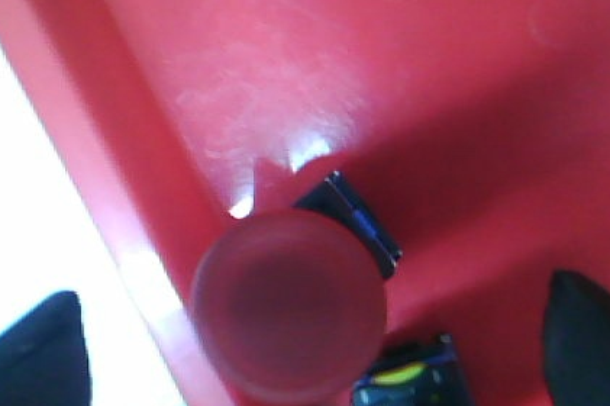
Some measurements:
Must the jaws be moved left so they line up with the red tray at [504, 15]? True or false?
false

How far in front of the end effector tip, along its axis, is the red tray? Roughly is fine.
roughly 10 cm

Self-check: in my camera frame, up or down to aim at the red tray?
up

